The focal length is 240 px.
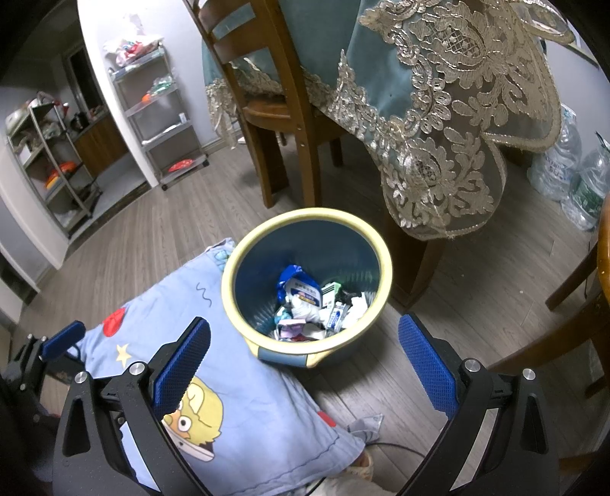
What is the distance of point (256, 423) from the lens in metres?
0.233

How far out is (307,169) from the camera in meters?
0.504

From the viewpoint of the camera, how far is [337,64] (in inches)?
10.61

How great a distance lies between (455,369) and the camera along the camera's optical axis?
0.217 ft

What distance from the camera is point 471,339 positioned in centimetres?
44.0

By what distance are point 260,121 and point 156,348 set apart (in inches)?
21.67

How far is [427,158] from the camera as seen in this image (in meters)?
0.224

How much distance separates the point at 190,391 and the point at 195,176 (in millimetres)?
1273

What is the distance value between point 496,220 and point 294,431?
35.04 inches

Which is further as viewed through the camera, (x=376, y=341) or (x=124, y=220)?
(x=124, y=220)

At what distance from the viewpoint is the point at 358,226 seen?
37.8 cm

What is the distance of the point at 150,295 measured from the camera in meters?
0.397

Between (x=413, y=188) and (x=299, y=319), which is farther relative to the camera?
(x=299, y=319)

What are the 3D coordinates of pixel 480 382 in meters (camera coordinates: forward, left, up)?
(0.054, -0.060, -0.045)

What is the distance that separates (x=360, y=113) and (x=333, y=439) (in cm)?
44.6

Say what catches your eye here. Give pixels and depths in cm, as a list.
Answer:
- round blue cream-rimmed plastic bin [307, 284]: 52.5 cm
- adjoining blue cartoon-print pillow [236, 401]: 25.6 cm

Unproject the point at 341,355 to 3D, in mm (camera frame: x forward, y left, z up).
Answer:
(471, -77, -225)

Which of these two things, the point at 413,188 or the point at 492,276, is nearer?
the point at 413,188
